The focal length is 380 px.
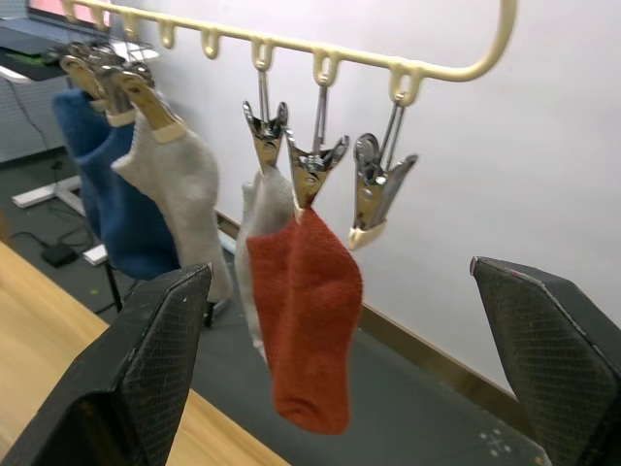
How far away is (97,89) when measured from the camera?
25.1 cm

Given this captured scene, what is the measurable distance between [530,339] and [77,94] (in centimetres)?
29.8

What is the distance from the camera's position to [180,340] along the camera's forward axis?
3.17 inches

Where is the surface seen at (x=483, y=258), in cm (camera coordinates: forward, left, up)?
(10.5, -4.7, -0.7)

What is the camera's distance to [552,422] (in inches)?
2.82

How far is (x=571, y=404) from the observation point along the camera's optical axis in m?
0.066

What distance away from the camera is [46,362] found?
30.8 centimetres

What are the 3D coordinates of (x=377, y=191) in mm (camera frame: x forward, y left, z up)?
(163, -28, 18)

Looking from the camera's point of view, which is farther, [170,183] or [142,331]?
[170,183]

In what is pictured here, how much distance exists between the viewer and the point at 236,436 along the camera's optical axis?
0.282m

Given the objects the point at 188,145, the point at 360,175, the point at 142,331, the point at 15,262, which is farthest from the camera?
the point at 15,262

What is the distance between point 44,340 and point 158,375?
332mm

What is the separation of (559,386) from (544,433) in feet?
0.041

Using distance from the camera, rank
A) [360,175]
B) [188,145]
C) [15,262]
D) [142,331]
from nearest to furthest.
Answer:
[142,331] < [360,175] < [188,145] < [15,262]

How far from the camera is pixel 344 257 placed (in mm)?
199

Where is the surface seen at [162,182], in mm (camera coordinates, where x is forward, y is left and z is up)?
(256, 102, 35)

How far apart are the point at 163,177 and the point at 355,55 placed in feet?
0.516

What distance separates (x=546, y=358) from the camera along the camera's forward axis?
0.073 meters

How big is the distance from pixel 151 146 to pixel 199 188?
0.132 feet

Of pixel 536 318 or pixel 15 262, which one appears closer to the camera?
pixel 536 318

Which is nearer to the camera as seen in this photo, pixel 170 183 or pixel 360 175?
pixel 360 175

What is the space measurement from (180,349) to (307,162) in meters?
0.120

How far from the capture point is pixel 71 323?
339 millimetres
